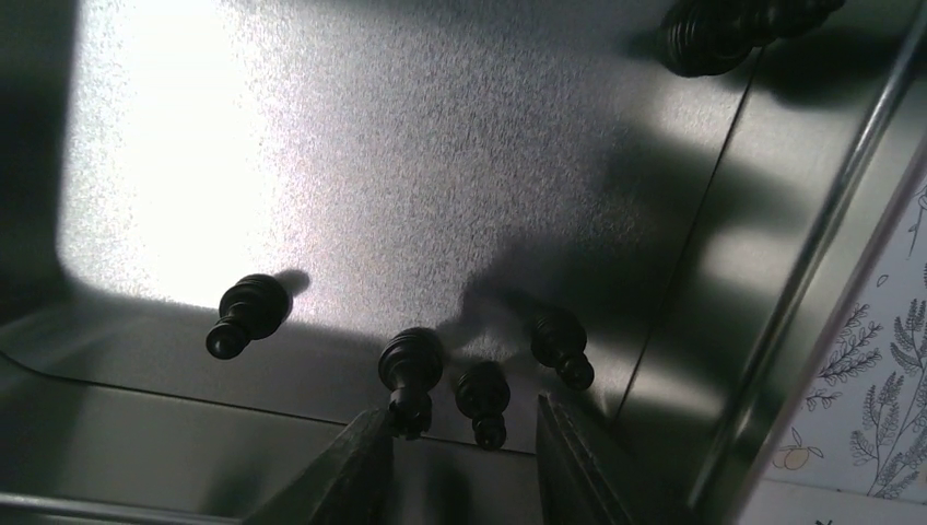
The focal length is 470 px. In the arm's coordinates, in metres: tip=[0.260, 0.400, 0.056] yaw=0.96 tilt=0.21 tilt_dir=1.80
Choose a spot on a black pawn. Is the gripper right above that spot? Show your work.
Black pawn: at (256, 300)
Where the gripper would land: (455, 343)
Error right in the image ≈ -0.050 m
Error up in the image ≈ 0.019 m
Image right, in the arm's axes = (cos(yaw), sin(yaw)) = (cos(0.96), sin(0.96)) = (0.574, 0.819)
Image up, in the arm's axes = (-sin(yaw), cos(yaw)) = (-0.819, 0.574)
Move = error right · image right + error up · image up = -0.050 · (0.574, 0.819) + 0.019 · (-0.819, 0.574) = (-0.044, -0.030) m
Goal = tip + move = (0.260, 0.400) + (-0.044, -0.030) = (0.216, 0.370) m
Distance to move = √((-0.044)² + (-0.030)²) = 0.053 m
Lined up (within 0.02 m)? 0.053 ≥ 0.02, so no
